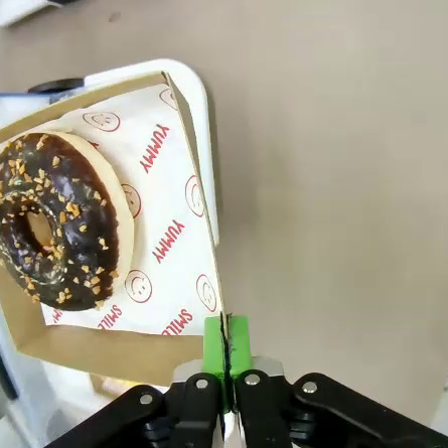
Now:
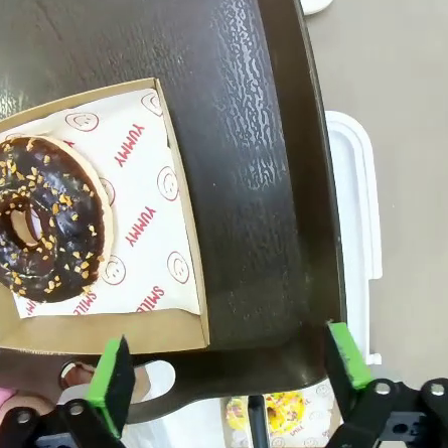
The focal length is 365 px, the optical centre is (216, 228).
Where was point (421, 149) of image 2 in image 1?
[289, 100]
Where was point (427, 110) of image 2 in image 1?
[301, 52]
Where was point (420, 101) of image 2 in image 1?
[292, 41]
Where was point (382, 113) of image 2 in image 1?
[239, 57]
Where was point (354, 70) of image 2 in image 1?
[211, 13]
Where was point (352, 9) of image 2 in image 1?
out of view
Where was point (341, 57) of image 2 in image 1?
[198, 1]
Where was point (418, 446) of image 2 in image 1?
on the gripper
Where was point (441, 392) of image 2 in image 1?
on the gripper
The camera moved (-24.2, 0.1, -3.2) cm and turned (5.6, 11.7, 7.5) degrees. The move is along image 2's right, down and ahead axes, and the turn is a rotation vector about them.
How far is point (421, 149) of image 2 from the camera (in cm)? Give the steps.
Match in image 1: (289, 100)
Lens distortion: too large to triangulate
Depth ≈ 35.7 cm
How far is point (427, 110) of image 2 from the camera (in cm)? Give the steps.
Match in image 1: (301, 52)
Lens distortion: too large to triangulate
Depth ≈ 34.7 cm
